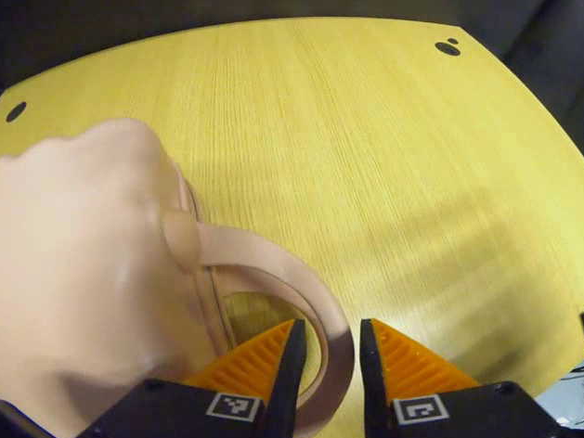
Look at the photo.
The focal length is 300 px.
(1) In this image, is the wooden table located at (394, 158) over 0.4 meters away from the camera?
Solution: Nope.
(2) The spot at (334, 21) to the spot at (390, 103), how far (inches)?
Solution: About 11.1 inches.
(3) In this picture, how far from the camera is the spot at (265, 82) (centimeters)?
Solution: About 37.4 centimeters.
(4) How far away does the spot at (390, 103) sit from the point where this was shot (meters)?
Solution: About 0.358 meters.
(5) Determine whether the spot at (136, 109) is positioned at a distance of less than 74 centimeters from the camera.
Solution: Yep.
